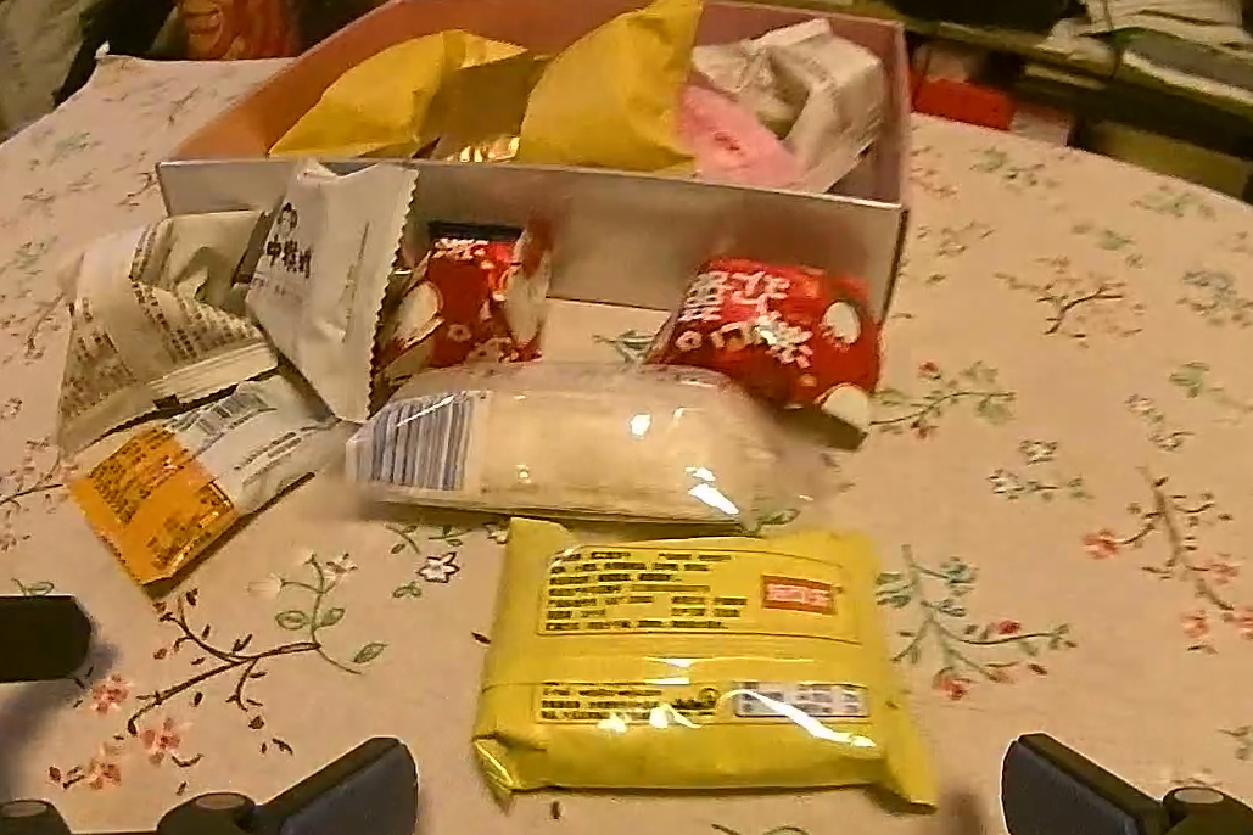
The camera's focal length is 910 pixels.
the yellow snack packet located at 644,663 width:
4.8cm
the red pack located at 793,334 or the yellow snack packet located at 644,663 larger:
the yellow snack packet
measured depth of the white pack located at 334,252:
19.8cm
